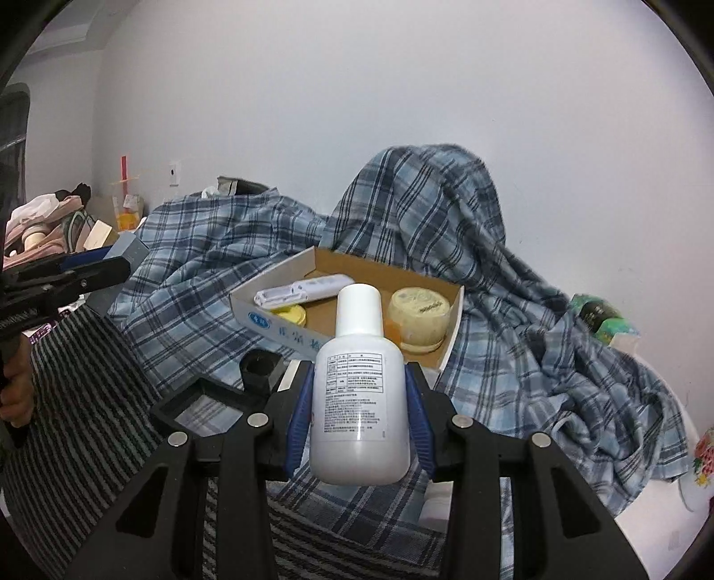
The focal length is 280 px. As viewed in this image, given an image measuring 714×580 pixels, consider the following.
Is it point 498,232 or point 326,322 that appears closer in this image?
point 326,322

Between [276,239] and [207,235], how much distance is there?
0.424 ft

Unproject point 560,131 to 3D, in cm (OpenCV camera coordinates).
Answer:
(37.3, -30.4, 32.4)

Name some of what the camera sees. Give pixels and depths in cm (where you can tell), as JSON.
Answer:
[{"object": "yellow lid", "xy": [290, 315]}, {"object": "white plastic bottle", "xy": [362, 402], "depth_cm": 9.0}, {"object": "cream jar", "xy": [417, 319], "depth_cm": 27.3}]

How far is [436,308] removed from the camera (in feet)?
0.94

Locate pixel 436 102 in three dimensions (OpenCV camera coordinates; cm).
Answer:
(15.3, -37.2, 41.1)

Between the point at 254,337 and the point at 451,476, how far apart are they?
0.27 metres

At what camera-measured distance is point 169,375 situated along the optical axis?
220mm

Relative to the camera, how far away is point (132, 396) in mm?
154

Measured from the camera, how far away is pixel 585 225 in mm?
375

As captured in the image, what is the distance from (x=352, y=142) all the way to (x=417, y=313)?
429 millimetres

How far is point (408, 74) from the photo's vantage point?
0.40 m

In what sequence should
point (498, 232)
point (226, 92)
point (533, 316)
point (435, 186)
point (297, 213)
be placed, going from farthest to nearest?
1. point (226, 92)
2. point (297, 213)
3. point (498, 232)
4. point (435, 186)
5. point (533, 316)

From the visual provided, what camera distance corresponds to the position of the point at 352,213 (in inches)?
15.89

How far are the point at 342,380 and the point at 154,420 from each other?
6.29 inches

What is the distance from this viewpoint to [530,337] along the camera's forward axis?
0.29m

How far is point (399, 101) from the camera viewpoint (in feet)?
1.44

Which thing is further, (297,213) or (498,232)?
(297,213)
